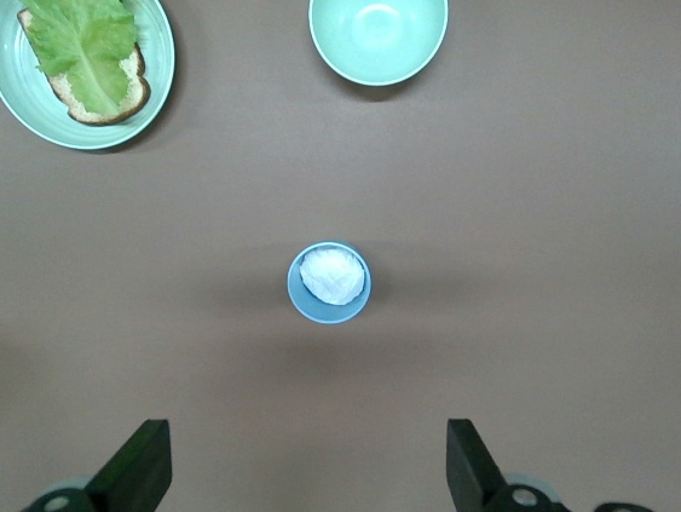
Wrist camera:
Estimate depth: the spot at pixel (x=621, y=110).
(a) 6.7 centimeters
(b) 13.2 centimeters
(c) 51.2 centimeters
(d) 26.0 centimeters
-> c
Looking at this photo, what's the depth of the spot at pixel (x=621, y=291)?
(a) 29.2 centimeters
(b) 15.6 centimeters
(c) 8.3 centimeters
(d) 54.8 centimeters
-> d
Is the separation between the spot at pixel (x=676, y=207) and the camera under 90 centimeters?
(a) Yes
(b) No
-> a
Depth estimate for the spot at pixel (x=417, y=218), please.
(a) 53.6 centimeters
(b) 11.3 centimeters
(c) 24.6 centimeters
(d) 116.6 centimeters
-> a
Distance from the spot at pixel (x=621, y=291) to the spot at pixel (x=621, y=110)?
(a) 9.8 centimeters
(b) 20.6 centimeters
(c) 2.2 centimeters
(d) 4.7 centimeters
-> b
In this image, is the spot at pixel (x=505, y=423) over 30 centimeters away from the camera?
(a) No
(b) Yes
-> b
